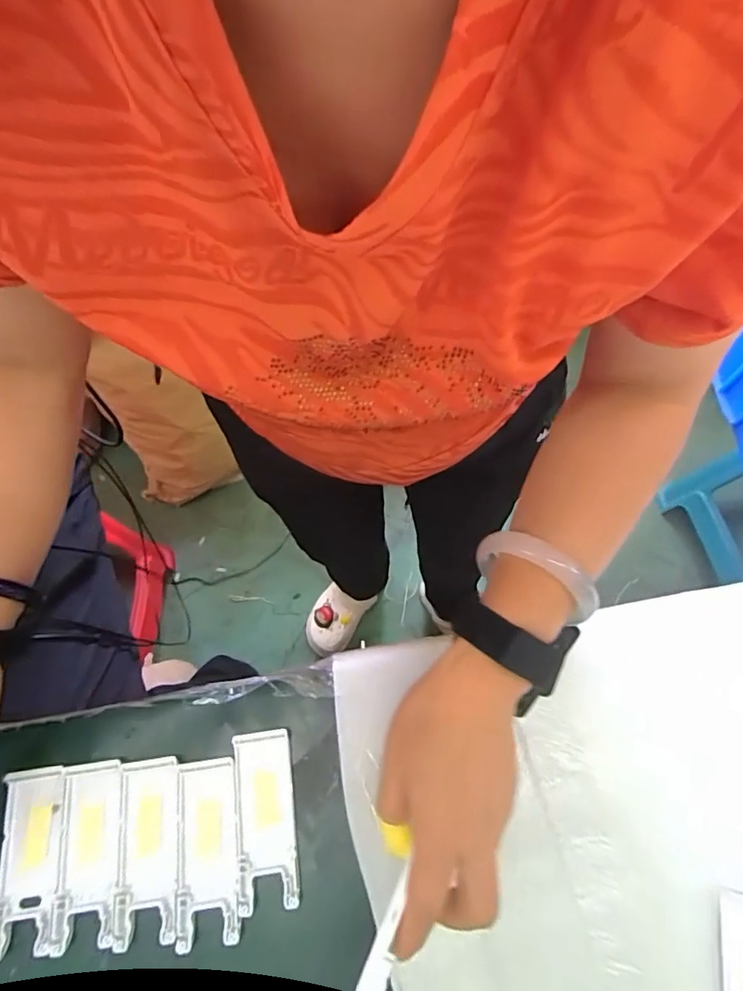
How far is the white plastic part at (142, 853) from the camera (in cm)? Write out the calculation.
Endpoints: (170, 756), (164, 946)
Actual span ≈ 12.8 cm
Span in pixels = √((170 − 164)² + (946 − 756)²) = 190 px
Focal length ≈ 530 px
Depth = focal length × actual span ÷ span in pixels = 530 × 12.8 ÷ 190 = 35.7 cm
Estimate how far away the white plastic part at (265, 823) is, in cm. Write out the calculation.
Endpoints: (279, 729), (286, 910)
Actual span ≈ 12.5 cm
Span in pixels = √((286 − 279)² + (910 − 729)²) = 181 px
Depth = focal length × actual span ÷ span in pixels = 530 × 12.5 ÷ 181 = 36.6 cm
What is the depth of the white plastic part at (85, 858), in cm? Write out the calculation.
Endpoints: (81, 765), (65, 951)
Actual span ≈ 12.6 cm
Span in pixels = √((81 − 65)² + (951 − 765)²) = 187 px
Depth = focal length × actual span ÷ span in pixels = 530 × 12.6 ÷ 187 = 35.7 cm
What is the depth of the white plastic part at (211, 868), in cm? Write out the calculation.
Endpoints: (227, 757), (227, 947)
Actual span ≈ 12.8 cm
Span in pixels = 947 − 757 = 190 px
Depth = focal length × actual span ÷ span in pixels = 530 × 12.8 ÷ 190 = 35.7 cm
